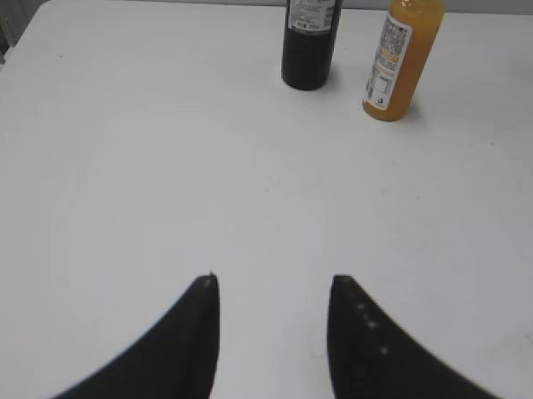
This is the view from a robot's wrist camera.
**Vertically, in the gripper's view, how far is the juice bottle at <416, 12> from the jaws' center line?
A. up: 85mm
B. down: 85mm**
A. up: 85mm

**What side-to-side motion aligns the claw with the juice bottle at <416, 12>?
A. right: 137mm
B. left: 137mm**
A. right: 137mm

**How far does the arm still need to advance before the fingertips are even with the juice bottle at <416, 12>?
A. 606mm
B. 203mm
C. 351mm
D. 1046mm**
C. 351mm

